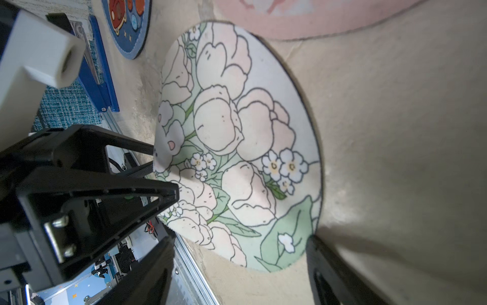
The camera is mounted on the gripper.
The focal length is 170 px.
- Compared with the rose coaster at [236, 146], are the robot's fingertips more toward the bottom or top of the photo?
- Bottom.
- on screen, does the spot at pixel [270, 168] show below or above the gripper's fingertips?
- Above.
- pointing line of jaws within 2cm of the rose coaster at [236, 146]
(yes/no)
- No.
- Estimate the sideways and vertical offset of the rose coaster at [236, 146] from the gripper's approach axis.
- 0.004m to the left, 0.038m up.
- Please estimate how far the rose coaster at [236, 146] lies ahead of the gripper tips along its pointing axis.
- 0.045m.
